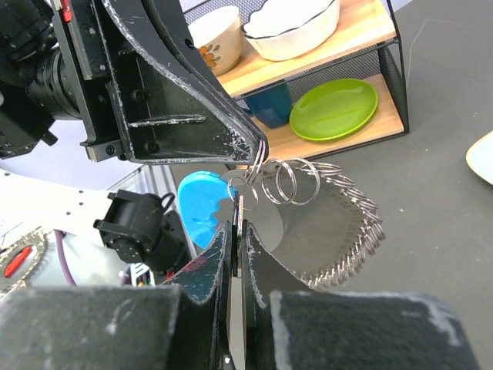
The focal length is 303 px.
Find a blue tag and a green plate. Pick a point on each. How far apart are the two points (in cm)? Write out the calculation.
Blue tag: at (202, 208), depth ≈ 17.8 cm
Green plate: at (339, 108), depth ≈ 52.3 cm
Offset across the image ≈ 24.0 cm
Depth offset = 52.3 − 17.8 = 34.5 cm
Total distance = √(offset across the image² + depth offset²) = √(24.0² + 34.5²) = 42.0 cm
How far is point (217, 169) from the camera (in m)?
0.601
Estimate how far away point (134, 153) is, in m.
0.177
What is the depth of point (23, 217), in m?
0.395
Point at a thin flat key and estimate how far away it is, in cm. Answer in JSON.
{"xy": [237, 220], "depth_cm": 14.2}
